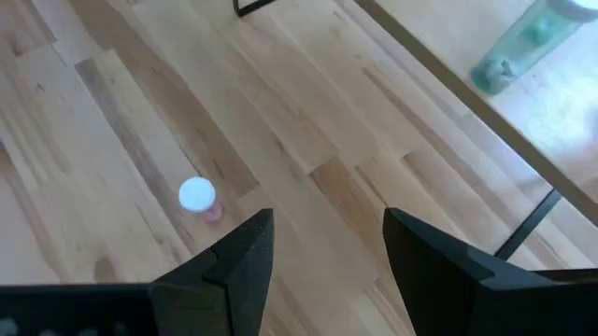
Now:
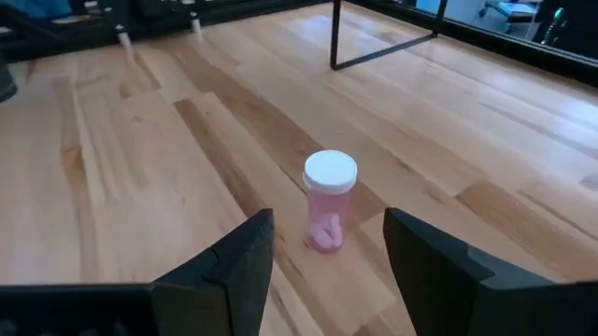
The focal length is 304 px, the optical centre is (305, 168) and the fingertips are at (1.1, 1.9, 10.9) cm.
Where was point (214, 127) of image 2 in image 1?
[121, 101]
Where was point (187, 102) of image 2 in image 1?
[89, 64]
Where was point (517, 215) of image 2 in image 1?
[347, 190]
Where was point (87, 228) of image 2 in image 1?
[31, 212]
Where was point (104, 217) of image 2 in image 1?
[42, 202]
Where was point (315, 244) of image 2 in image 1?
[203, 217]
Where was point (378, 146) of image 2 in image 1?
[263, 122]
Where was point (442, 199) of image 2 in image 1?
[299, 177]
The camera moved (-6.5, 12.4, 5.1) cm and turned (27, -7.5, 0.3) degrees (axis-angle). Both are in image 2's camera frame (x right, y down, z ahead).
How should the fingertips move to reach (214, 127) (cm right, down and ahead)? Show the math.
In image 1: (121, 101)
Lens distortion: small
With the camera's turn undone = (121, 101) rotated by (-27, 7.5, -0.3) degrees = (171, 248)
Parallax in y = 248 − 127 = 121 px
Pixels from centre = 248 − 168 = 80 px
Depth = (focal length × move down − pixels from centre × move ahead) / parallax = (304 × 12.4 − 80 × 5.1) / 121 = (3769.6 − 408) / 121 = 3361.6 / 121 = 27.8 cm
Right of the camera = (x − centre x) × depth / focal length = (214 − 305) × 27.8 / 304 = -8.3 cm
Down from the camera = (y − centre y) × depth / focal length = (127 − 168) × 27.8 / 304 = -3.7 cm
Offset = (right, down, depth) − fingertips = (-8.3, -3.7, 27.8) − (1.1, 1.9, 10.9) = (-9.4, -5.6, 16.9) cm
Between the fingers? no
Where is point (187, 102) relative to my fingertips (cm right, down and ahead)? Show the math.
In image 1: (89, 64)
Lens distortion: small
With the camera's turn undone = (89, 64) rotated by (-27, 7.5, -0.3) degrees = (151, 215)
Parallax in y = 215 − 102 = 113 px
Pixels from centre = 215 − 168 = 47 px
Depth = (focal length × move down − pixels from centre × move ahead) / parallax = (304 × 12.4 − 47 × 5.1) / 113 = (3769.6 − 239.7) / 113 = 3529.9 / 113 = 31.2 cm
Right of the camera ≈ -12.2 cm
Down from the camera ≈ -6.9 cm
Offset = (right, down, depth) − fingertips = (-12.2, -6.9, 31.2) − (1.1, 1.9, 10.9) = (-13.3, -8.8, 20.3) cm
Between the fingers? no
